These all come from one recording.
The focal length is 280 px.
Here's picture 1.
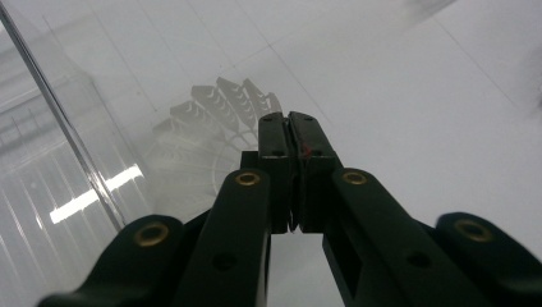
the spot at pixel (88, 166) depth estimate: 16.9 cm
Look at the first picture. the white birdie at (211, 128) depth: 18.1 cm
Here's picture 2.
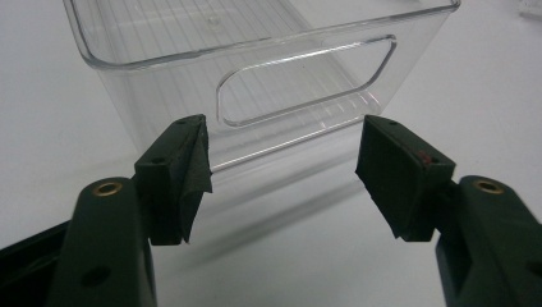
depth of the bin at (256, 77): 19.6 cm
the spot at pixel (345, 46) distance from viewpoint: 11.4 cm
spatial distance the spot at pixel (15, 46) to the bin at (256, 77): 16.0 cm
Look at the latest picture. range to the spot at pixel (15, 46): 18.3 cm
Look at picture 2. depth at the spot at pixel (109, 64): 7.6 cm
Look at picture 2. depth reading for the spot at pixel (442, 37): 26.1 cm
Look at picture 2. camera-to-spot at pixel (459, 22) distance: 28.2 cm
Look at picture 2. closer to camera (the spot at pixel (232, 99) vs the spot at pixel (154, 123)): the spot at pixel (154, 123)
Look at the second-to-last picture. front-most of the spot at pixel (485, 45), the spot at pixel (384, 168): the spot at pixel (384, 168)
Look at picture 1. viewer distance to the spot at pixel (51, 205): 16.2 cm
